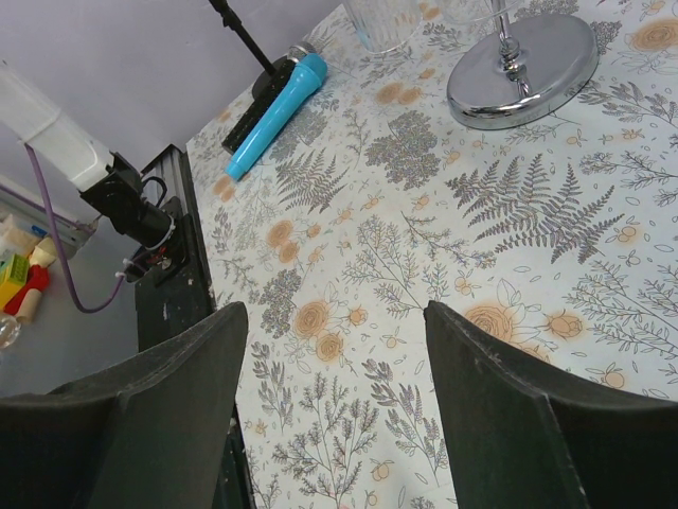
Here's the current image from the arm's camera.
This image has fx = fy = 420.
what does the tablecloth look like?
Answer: white with ferns and orange flowers
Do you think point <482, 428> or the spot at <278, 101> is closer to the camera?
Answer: point <482, 428>
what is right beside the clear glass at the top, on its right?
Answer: a stand with a shiny chrome base
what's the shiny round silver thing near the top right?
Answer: it's the round metal base of some kind of stand.
